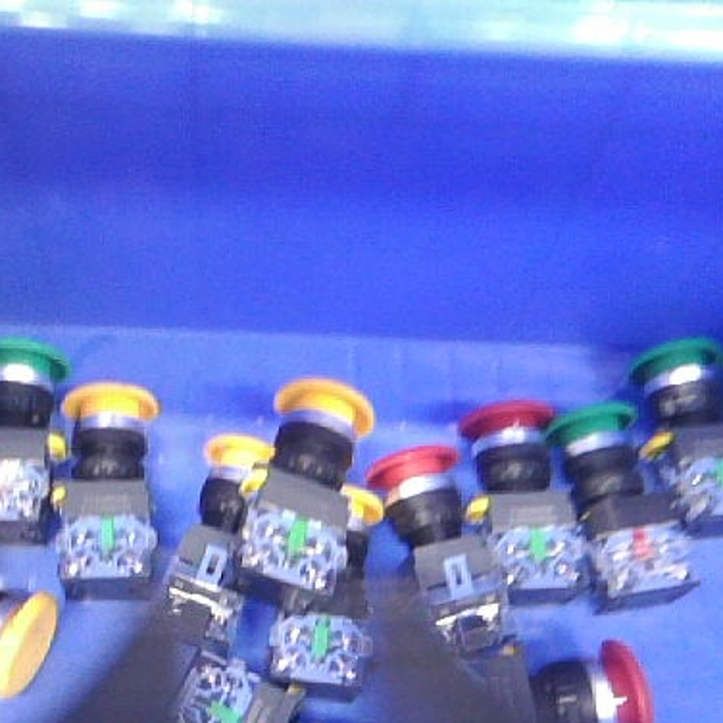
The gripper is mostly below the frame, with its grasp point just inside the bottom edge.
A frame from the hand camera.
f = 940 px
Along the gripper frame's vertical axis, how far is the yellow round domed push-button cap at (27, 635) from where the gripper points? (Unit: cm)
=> The gripper's vertical error to the yellow round domed push-button cap at (27, 635), expressed in its own frame, is 11.1 cm down.
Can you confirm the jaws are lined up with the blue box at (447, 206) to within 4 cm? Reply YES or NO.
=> NO
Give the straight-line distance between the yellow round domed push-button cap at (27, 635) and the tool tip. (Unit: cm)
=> The separation between the fingertips and the yellow round domed push-button cap at (27, 635) measures 22.9 cm.
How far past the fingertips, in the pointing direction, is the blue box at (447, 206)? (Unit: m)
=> Moving straight along its axis, the tool tip reaches the level of the blue box at (447, 206) after 0.261 m.
